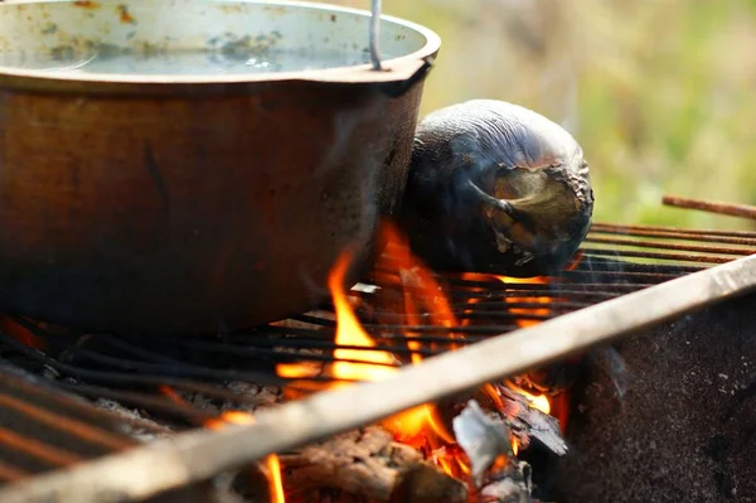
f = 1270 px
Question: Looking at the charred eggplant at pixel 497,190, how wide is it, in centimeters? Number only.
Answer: 9.8

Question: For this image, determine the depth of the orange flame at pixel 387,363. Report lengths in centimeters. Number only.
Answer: 59.5

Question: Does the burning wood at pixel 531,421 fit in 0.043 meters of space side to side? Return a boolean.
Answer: True

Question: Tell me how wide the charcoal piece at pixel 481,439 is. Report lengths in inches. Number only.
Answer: 0.9

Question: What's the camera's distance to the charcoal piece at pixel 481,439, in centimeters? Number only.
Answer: 57.6

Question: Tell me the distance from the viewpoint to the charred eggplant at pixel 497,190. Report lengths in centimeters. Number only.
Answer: 66.9

